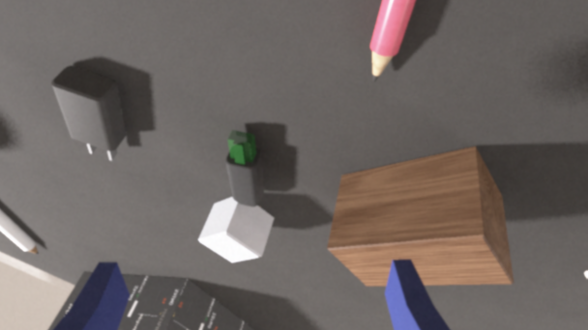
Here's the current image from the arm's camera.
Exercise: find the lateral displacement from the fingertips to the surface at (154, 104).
left: 5.6 cm
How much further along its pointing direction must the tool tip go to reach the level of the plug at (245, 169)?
6.8 cm
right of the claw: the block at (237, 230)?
no
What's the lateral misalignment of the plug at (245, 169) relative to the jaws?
left: 0.9 cm
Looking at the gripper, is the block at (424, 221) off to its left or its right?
right
